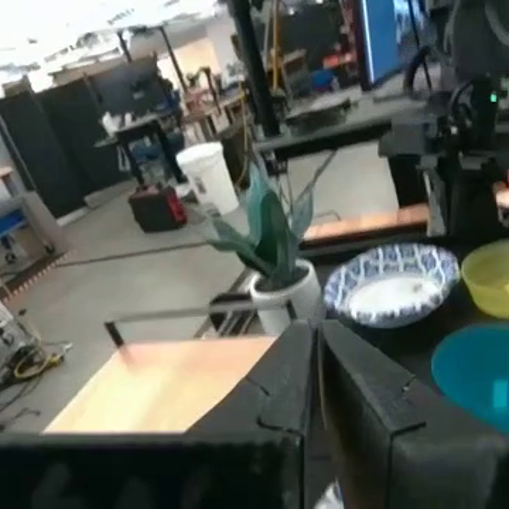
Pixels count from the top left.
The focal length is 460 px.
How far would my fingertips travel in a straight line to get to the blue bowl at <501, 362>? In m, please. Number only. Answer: 0.429
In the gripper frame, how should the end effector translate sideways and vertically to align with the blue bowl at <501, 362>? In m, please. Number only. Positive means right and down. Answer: 0.221, 0.203
